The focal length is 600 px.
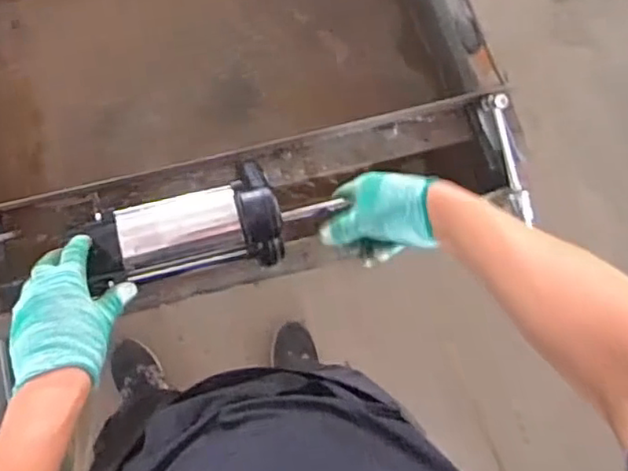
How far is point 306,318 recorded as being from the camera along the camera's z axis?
1.515 metres

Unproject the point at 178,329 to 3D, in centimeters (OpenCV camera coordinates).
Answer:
(-31.5, 20.8, 139.6)

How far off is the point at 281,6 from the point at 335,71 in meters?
0.139

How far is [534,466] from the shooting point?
145.6 centimetres

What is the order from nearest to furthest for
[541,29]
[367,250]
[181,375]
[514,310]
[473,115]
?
[514,310]
[367,250]
[473,115]
[181,375]
[541,29]

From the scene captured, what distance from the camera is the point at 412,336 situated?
150.6 centimetres

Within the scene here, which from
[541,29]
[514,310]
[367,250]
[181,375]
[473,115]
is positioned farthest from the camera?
[541,29]

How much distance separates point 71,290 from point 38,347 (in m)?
0.056

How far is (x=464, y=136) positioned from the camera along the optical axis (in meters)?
0.804

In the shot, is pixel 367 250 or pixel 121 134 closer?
pixel 367 250

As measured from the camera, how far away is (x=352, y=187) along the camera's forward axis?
679 mm

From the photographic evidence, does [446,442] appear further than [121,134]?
Yes

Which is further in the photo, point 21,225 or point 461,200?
point 21,225

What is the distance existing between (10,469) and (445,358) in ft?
3.761

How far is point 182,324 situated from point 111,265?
788mm

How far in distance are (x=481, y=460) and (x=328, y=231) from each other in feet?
3.340

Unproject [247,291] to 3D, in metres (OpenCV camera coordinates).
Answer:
(-0.162, 0.124, 1.455)

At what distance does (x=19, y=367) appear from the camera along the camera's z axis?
0.531 m

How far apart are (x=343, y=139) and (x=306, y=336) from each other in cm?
76.9

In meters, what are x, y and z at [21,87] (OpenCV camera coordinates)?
(-0.443, -0.220, 0.837)

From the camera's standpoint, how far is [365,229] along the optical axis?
0.656m

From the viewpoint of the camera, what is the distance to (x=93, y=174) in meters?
0.852

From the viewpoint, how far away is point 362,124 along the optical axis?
790 millimetres
